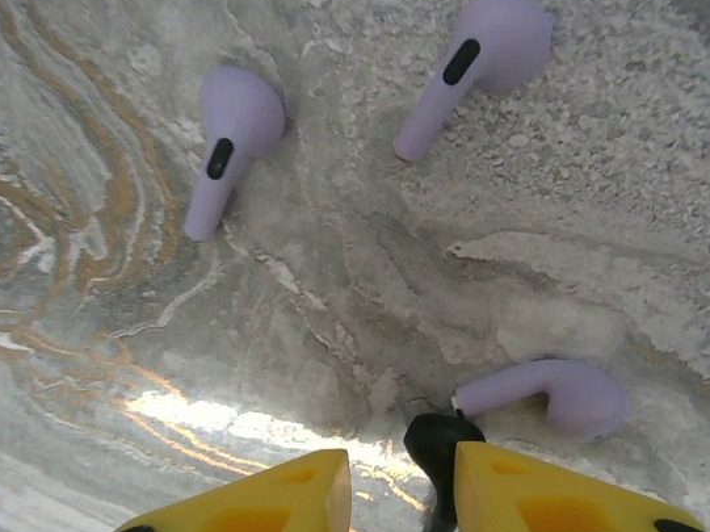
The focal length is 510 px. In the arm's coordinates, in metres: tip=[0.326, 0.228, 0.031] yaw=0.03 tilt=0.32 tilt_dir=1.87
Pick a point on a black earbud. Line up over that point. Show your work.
Black earbud: pixel (435, 459)
Going straight down, the gripper lands at: (408, 437)
Gap right in the picture ≈ 0.006 m
Gap up in the picture ≈ -0.003 m
Picture right, in the arm's axes = (cos(yaw), sin(yaw)) = (cos(0.03), sin(0.03)) = (1.000, 0.030)
Picture up, in the arm's axes = (-sin(yaw), cos(yaw)) = (-0.030, 1.000)
Move = gap right * picture right + gap up * picture up = 0.006 * (1.000, 0.030) + (-0.003) * (-0.030, 1.000) = (0.006, -0.003) m
New position = tip + move = (0.326, 0.228) + (0.006, -0.003) = (0.332, 0.225) m
Distance to move = sqrt(0.006^2 + (-0.003)^2) = 0.007 m
Already lined up (within 0.02 m)? 0.007 < 0.02, so yes
